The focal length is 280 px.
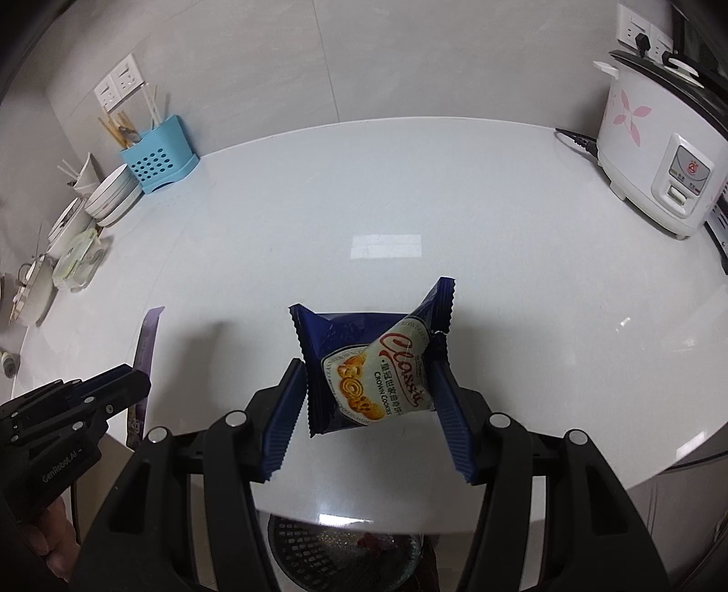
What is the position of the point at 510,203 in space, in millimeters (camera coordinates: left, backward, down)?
(-155, -273, -105)

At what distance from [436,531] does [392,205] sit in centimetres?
29.7

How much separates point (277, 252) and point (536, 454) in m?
0.274

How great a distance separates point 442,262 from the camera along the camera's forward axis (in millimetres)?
241

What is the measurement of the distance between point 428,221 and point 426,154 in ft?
0.459

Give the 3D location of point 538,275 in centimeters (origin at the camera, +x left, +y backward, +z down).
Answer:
(-15.1, -22.0, -1.9)

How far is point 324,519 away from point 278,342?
5.66 inches

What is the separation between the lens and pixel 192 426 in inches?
7.30

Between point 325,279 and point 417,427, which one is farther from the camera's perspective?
point 325,279

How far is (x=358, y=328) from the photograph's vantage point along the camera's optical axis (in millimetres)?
127

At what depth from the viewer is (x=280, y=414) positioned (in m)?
0.083

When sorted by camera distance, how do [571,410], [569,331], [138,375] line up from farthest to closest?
1. [569,331]
2. [571,410]
3. [138,375]

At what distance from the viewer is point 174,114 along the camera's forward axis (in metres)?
0.373

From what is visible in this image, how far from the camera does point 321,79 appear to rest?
1.197 ft

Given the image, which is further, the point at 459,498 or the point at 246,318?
the point at 246,318

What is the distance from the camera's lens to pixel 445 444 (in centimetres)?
16.2

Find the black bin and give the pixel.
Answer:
[336, 556]

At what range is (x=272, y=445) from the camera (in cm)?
7.2

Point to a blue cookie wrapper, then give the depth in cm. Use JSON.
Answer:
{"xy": [377, 369], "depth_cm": 11.1}
